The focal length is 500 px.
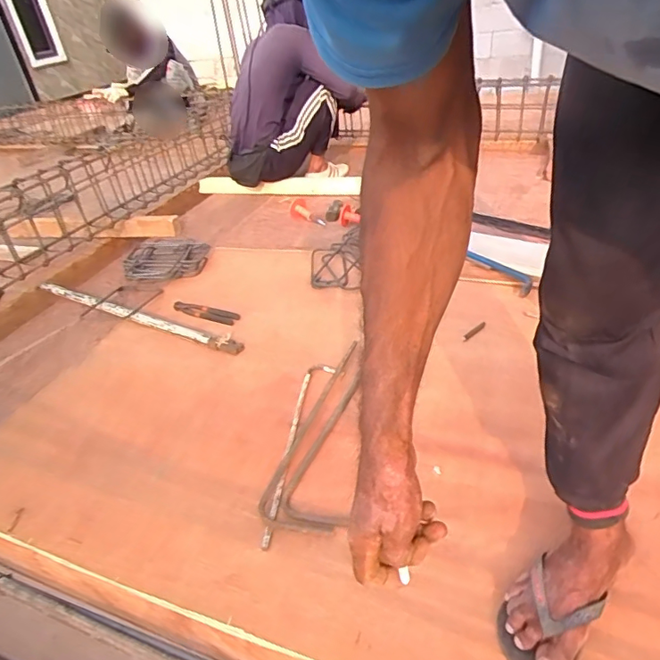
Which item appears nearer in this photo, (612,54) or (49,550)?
(612,54)

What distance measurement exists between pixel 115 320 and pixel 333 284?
2.101ft

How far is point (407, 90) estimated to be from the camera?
0.301 m

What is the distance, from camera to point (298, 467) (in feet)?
2.994

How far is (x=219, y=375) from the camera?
1.160 metres

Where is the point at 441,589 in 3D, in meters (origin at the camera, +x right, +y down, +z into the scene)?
(0.160, 0.372, 0.717)

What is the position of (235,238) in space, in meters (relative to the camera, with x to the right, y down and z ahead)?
(-0.366, -0.352, 1.923)

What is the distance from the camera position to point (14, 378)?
1.202 metres

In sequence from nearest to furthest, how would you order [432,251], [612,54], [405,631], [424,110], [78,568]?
1. [612,54]
2. [424,110]
3. [432,251]
4. [405,631]
5. [78,568]

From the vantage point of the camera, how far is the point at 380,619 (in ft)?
2.256

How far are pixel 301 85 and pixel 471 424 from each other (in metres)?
1.790

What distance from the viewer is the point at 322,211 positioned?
6.571 feet

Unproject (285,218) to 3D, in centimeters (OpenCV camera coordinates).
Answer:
(-18.1, -45.5, 204.8)

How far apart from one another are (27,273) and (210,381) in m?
0.879

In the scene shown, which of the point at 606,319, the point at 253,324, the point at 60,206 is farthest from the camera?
the point at 60,206

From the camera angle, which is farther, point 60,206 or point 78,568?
point 60,206

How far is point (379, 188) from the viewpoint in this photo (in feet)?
1.202

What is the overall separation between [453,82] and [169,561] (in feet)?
2.557

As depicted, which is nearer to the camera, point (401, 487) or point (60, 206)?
point (401, 487)

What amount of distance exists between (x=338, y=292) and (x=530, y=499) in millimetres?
820

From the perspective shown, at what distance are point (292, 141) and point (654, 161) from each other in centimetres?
196.2

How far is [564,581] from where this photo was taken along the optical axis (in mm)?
635

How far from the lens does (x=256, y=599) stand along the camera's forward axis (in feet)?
2.365
